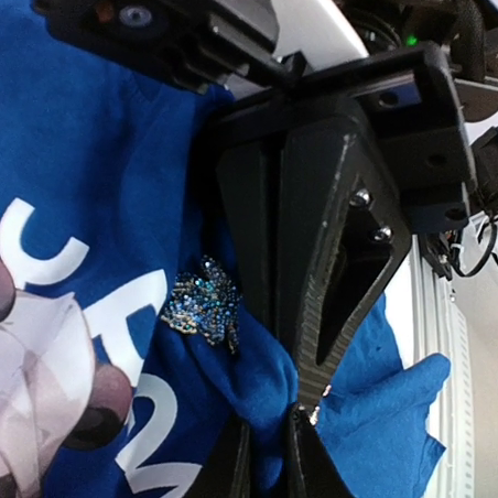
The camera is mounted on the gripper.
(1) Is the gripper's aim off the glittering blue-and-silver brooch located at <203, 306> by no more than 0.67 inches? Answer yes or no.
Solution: no
